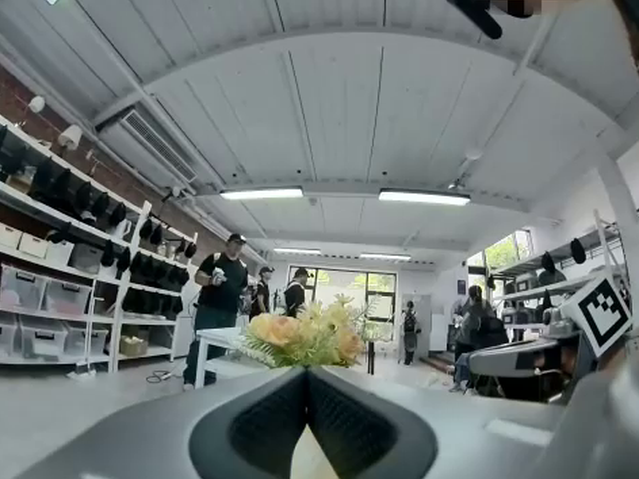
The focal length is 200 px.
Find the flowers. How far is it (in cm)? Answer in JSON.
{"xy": [301, 329], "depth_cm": 24.2}
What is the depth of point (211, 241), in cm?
443.5
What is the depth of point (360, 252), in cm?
530.5
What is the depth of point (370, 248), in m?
5.309
